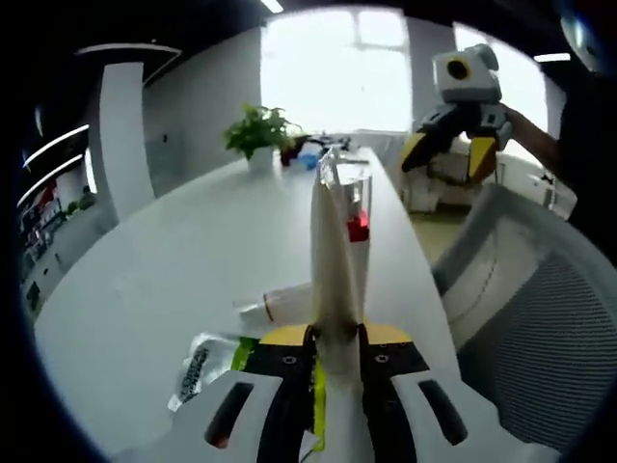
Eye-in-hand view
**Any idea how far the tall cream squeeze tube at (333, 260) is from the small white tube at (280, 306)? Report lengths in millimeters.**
Close to 151 mm.

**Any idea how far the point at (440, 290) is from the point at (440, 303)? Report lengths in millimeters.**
Close to 48 mm.

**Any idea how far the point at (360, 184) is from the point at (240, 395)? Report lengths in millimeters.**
Close to 135 mm.

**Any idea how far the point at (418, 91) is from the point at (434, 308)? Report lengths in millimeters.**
Close to 2455 mm.

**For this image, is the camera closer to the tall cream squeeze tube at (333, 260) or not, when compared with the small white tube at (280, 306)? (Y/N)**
Y

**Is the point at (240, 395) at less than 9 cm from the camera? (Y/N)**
Y

